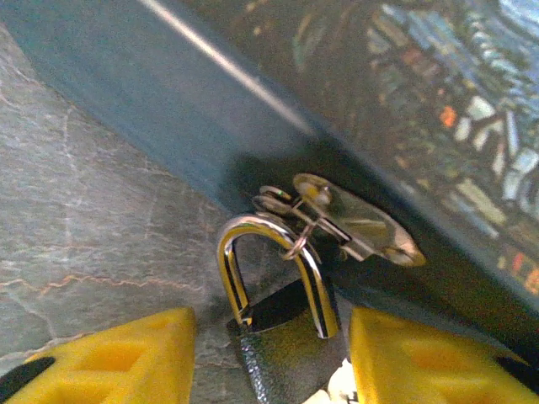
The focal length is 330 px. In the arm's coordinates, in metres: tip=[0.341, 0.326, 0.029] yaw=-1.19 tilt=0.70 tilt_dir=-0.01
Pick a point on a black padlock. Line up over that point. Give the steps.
Black padlock: at (286, 354)
Going straight down, the gripper lands at: (274, 323)
Gap right in the picture ≈ 0.001 m
Gap up in the picture ≈ -0.007 m
Picture right, in the arm's axes = (cos(yaw), sin(yaw)) = (cos(-1.19), sin(-1.19)) = (0.372, -0.928)
Picture up, in the arm's axes = (-sin(yaw), cos(yaw)) = (0.928, 0.372)
Move = gap right × picture right + gap up × picture up = 0.001 × (0.372, -0.928) + (-0.007) × (0.928, 0.372) = (-0.006, -0.004) m
Target = tip + move = (0.341, 0.326) + (-0.006, -0.004) = (0.335, 0.322) m
Distance to move = √((-0.006)² + (-0.004)²) = 0.007 m
Lined up before the move (within 0.02 m)? 0.007 < 0.02, so yes
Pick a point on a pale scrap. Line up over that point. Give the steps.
Pale scrap: at (338, 386)
Going straight down, the gripper lands at: (274, 323)
Gap right in the picture ≈ 0.021 m
Gap up in the picture ≈ -0.020 m
Picture right, in the arm's axes = (cos(yaw), sin(yaw)) = (cos(-1.19), sin(-1.19)) = (0.372, -0.928)
Picture up, in the arm's axes = (-sin(yaw), cos(yaw)) = (0.928, 0.372)
Move = gap right × picture right + gap up × picture up = 0.021 × (0.372, -0.928) + (-0.020) × (0.928, 0.372) = (-0.011, -0.027) m
Target = tip + move = (0.341, 0.326) + (-0.011, -0.027) = (0.330, 0.299) m
Distance to move = √((-0.011)² + (-0.027)²) = 0.029 m
Lined up before the move (within 0.02 m)? 0.029 ≥ 0.02, so no
